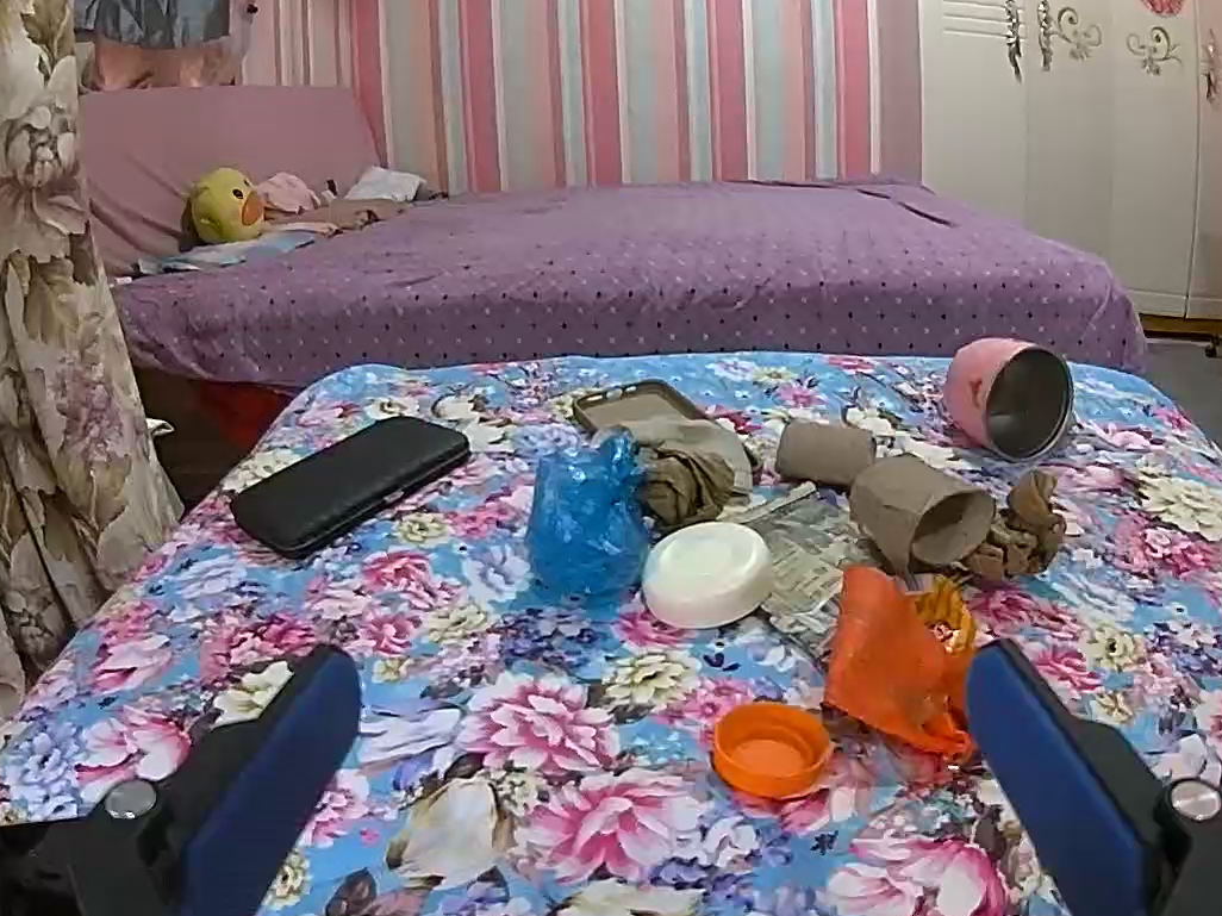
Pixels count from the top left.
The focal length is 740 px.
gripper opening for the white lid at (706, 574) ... 6 centimeters.
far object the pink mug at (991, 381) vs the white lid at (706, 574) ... The pink mug.
